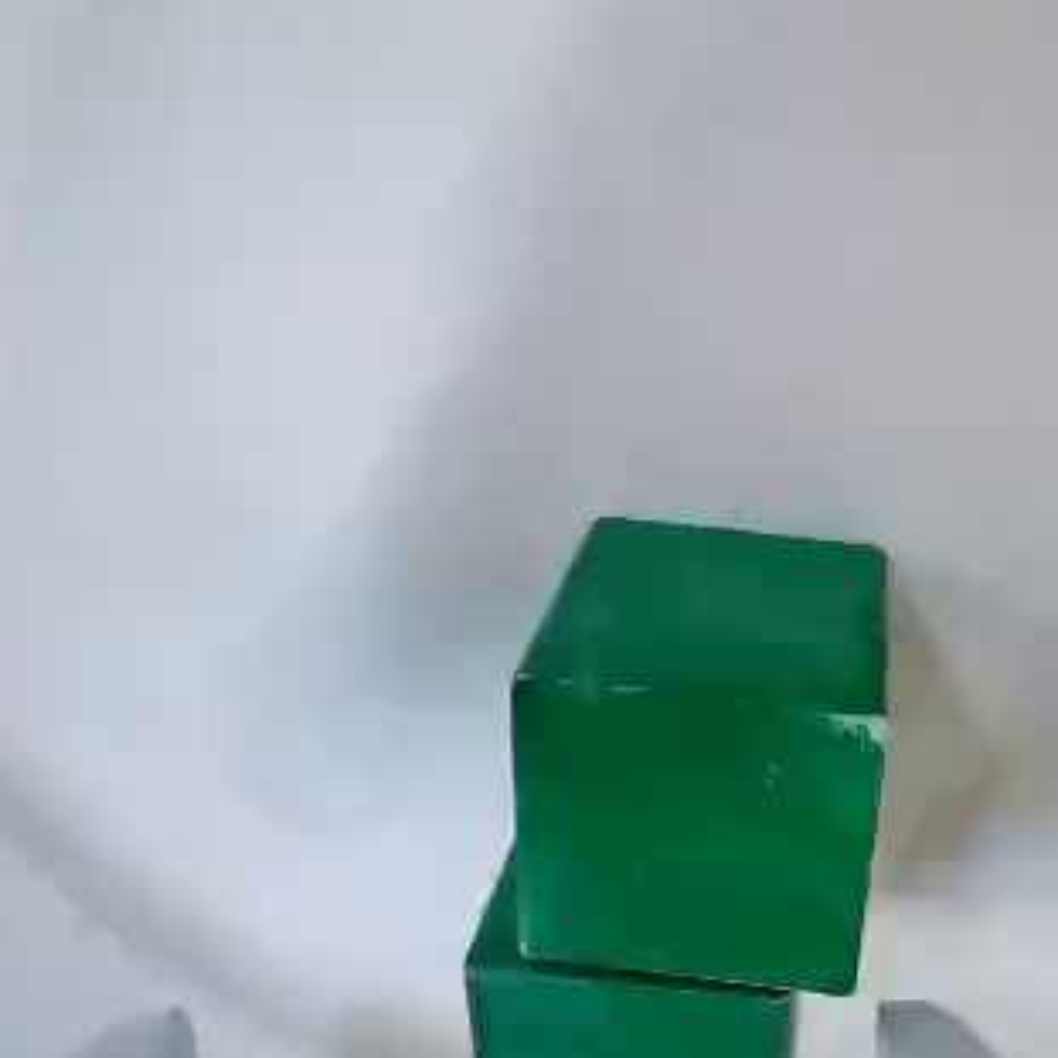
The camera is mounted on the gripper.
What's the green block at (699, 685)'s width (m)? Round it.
0.02 m or so.
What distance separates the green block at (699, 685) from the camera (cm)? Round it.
It's roughly 7 cm from the lens.
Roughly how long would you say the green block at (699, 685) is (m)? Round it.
It measures roughly 0.03 m.
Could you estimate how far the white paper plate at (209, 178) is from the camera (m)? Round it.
It's about 0.08 m away.
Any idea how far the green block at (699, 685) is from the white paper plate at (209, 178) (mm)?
It's about 49 mm.
